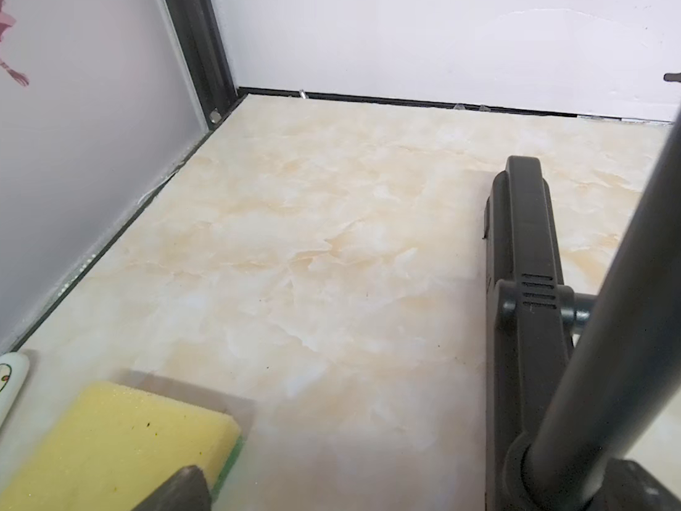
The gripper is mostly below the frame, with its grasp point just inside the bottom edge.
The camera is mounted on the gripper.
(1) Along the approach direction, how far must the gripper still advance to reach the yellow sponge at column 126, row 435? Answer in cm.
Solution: 5.4 cm
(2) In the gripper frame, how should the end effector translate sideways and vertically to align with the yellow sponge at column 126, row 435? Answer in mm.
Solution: 108 mm left, 45 mm down
